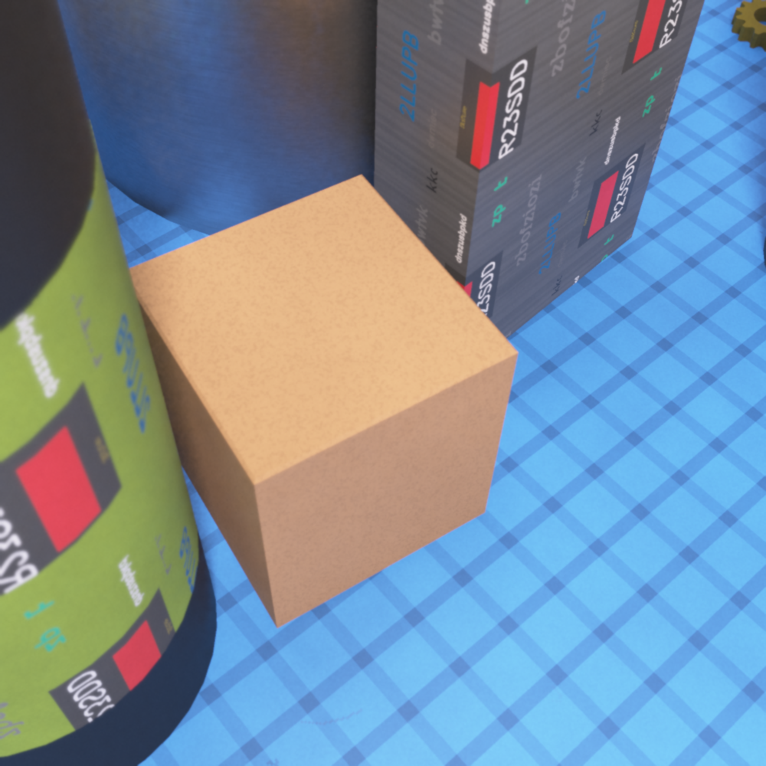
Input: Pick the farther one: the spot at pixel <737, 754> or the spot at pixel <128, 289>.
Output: spot at pixel <737, 754>
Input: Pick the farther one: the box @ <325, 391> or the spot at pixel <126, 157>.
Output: spot at pixel <126, 157>
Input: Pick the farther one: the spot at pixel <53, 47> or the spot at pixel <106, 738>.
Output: spot at pixel <106, 738>
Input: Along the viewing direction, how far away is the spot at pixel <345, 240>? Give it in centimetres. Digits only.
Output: 24.8
